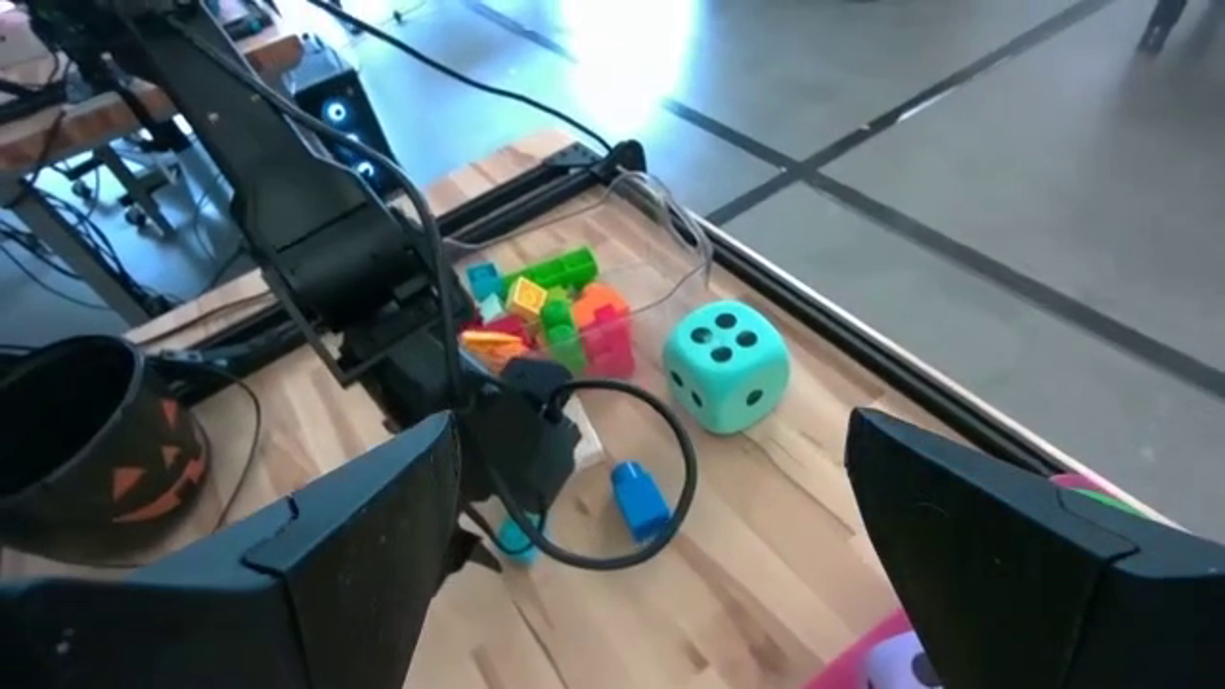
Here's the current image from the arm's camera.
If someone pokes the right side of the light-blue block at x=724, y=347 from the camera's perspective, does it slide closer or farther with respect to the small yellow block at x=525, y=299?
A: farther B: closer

B

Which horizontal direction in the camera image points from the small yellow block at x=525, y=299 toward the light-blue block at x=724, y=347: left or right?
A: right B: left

A

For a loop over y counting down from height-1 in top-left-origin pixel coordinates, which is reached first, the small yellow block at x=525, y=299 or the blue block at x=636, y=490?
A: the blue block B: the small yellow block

A

